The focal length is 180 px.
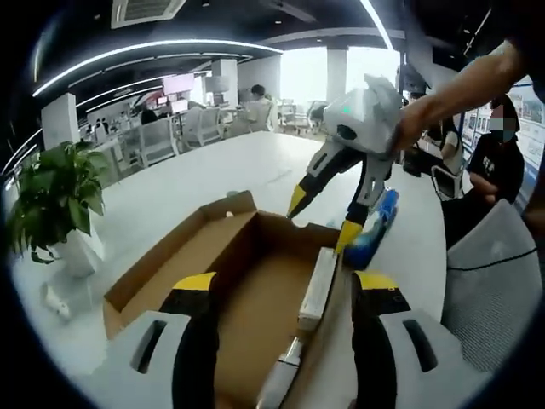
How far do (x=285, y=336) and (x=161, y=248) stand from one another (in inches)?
10.24

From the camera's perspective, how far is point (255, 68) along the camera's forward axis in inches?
194.52

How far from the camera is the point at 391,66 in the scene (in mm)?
2822

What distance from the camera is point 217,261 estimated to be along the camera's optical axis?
21.7cm

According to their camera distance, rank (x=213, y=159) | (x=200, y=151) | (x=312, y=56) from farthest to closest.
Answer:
(x=312, y=56) > (x=200, y=151) > (x=213, y=159)

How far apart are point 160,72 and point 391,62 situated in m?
6.721

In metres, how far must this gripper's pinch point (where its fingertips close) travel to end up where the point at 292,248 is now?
0.189

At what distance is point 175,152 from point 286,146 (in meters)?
1.830

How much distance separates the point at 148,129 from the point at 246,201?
7.169 ft

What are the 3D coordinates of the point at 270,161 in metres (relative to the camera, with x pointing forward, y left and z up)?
(0.732, 0.041, 0.149)

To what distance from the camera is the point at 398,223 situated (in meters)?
0.395

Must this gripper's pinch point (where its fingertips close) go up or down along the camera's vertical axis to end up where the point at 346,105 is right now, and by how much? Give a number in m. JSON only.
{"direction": "up", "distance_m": 0.138}

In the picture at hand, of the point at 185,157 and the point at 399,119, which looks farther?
the point at 185,157

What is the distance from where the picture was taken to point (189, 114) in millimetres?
2289

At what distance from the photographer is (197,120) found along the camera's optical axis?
2276 millimetres

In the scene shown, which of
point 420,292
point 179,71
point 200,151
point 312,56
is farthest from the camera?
point 179,71

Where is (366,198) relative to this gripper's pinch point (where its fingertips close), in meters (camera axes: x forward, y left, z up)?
(0.060, -0.098, 0.049)

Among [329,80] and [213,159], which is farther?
[329,80]

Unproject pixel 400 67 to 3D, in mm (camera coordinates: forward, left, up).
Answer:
(718, -759, 819)

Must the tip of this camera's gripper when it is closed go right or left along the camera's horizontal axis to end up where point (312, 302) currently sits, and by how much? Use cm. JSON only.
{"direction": "right", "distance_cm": 4.2}

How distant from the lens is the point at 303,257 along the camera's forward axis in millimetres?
308

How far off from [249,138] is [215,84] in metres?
2.994

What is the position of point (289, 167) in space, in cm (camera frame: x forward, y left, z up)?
(67.9, -3.3, 11.5)

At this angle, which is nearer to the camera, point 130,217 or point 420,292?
point 420,292

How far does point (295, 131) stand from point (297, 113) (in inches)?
27.55

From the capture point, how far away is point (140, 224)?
385mm

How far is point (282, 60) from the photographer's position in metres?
4.351
